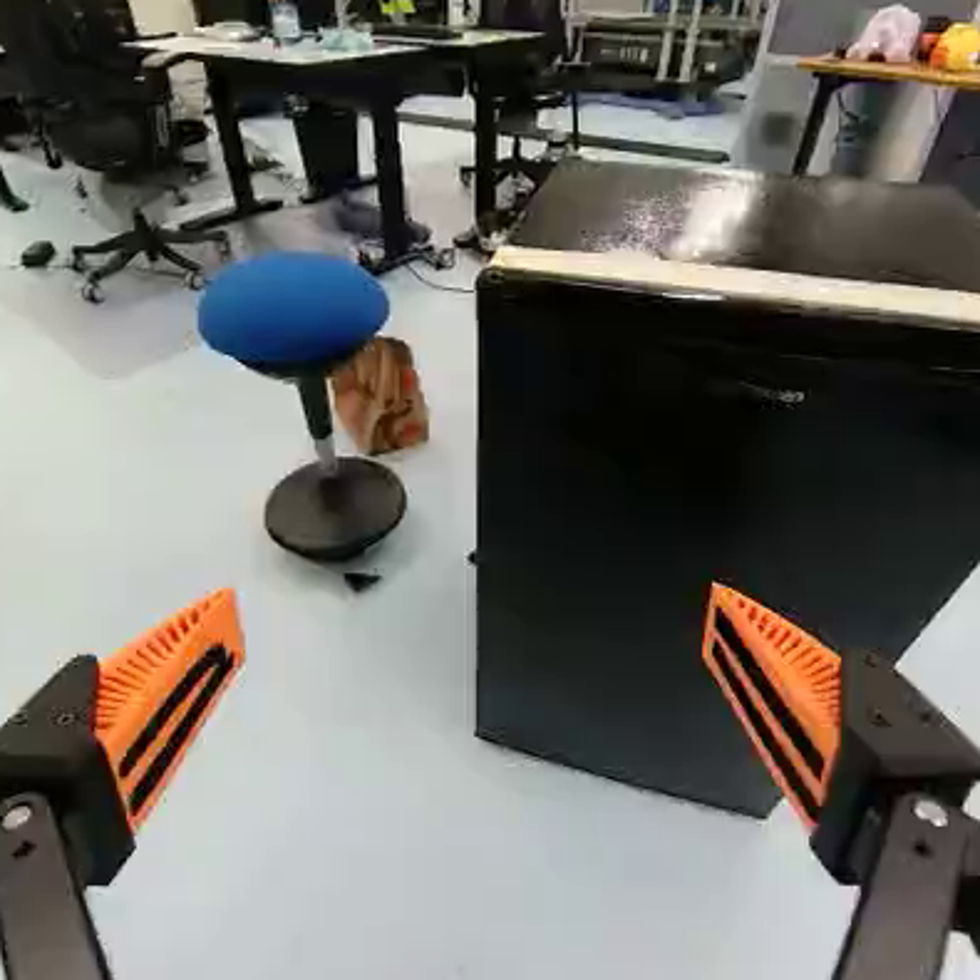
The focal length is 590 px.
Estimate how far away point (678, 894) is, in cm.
82.0
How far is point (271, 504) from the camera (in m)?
1.294
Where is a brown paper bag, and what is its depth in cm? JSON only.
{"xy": [380, 393], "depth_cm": 143.1}
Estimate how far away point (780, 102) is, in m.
2.908
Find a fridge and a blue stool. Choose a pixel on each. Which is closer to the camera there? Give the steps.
Fridge: at (715, 514), depth: about 55.2 cm
Blue stool: at (296, 316), depth: about 89.4 cm
Comparison: 55.2 < 89.4
Closer: fridge
